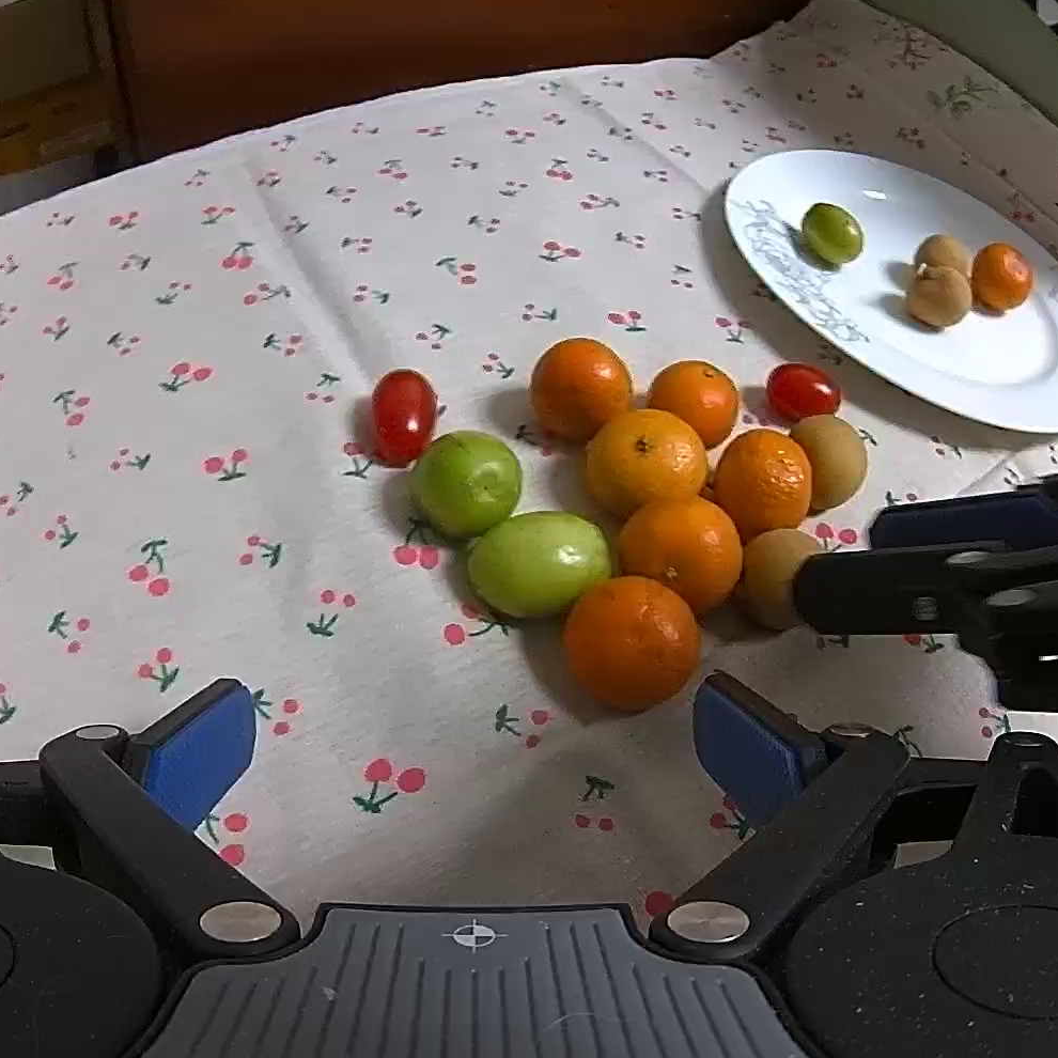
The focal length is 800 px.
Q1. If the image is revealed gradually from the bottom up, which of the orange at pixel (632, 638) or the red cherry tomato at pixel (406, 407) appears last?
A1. The red cherry tomato.

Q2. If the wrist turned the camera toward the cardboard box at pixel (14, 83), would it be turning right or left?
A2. Left.

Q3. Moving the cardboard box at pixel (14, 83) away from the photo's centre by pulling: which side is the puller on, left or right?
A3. Left.

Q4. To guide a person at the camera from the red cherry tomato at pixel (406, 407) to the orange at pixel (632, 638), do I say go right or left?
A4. Right.

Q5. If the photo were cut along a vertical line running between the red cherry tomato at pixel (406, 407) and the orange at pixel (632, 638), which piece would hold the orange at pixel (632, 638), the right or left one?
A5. Right.

